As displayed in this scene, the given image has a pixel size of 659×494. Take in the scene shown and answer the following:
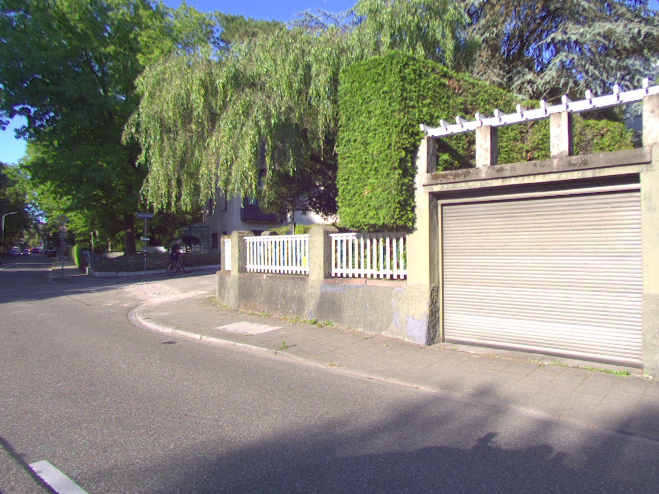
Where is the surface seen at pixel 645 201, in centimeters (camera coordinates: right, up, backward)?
(397, 55, -576)

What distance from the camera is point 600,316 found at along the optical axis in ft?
20.0

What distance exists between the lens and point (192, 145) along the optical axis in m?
12.7

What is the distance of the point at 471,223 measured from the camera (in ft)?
24.0

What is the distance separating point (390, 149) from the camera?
24.3 ft

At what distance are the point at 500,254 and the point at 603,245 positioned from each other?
1.40 m

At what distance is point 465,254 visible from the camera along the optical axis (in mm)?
7408

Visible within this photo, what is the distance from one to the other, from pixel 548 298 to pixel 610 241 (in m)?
1.13

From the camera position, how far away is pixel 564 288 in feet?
20.9

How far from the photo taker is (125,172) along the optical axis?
25.5 metres

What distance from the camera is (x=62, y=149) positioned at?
27635mm

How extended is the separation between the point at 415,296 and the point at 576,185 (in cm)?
283

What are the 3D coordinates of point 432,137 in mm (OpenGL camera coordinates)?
(1652, 1713, -7531)

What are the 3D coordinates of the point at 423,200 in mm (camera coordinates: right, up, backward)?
(1516, 733, -7545)

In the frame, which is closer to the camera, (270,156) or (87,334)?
(270,156)

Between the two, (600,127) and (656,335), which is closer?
(656,335)

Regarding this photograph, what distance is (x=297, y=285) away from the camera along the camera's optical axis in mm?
9559

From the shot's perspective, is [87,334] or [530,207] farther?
[87,334]

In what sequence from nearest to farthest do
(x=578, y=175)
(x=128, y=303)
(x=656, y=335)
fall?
(x=656, y=335) → (x=578, y=175) → (x=128, y=303)

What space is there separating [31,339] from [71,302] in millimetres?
6986

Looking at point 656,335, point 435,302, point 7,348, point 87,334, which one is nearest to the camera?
point 656,335

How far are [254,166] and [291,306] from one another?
110 inches

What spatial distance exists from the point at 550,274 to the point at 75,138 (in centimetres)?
2425
